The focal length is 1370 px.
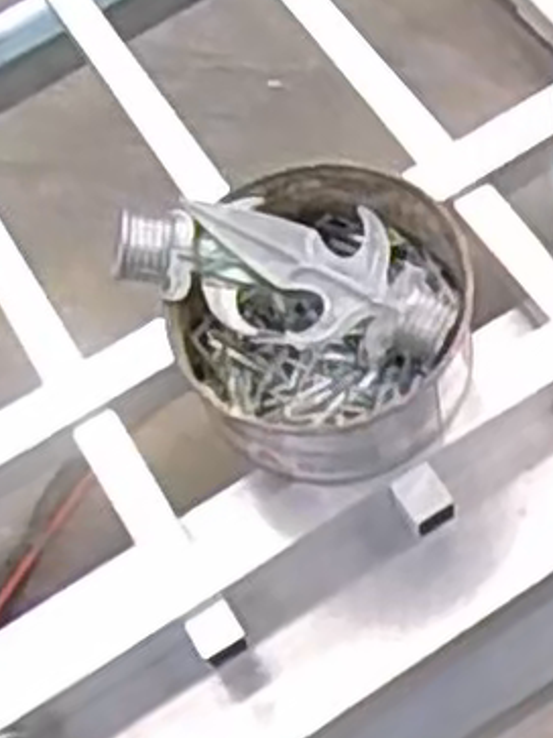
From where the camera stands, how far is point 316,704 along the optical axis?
0.732 m

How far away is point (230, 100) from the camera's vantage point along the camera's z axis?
1.796 m

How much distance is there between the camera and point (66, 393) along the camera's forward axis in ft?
2.620

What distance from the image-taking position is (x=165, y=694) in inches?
29.63

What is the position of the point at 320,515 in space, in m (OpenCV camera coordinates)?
(0.024, 0.081, 0.761)

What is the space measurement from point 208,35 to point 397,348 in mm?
1158

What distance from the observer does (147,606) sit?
737 millimetres

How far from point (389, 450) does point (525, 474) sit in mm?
87

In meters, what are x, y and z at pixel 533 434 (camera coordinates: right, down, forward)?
(0.147, 0.037, 0.777)

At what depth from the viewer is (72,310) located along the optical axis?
1.630 meters

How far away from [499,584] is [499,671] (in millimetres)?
193

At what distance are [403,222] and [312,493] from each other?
16.0 centimetres

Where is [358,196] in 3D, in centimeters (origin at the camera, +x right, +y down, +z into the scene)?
(4.7, -9.8, 76.7)

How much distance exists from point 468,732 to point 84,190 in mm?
993

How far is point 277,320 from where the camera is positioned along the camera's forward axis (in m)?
0.769

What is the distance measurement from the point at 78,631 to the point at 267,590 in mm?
104

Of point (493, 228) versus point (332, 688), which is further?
point (493, 228)

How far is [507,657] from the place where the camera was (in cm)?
90.9

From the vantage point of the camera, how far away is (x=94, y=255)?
1.666m
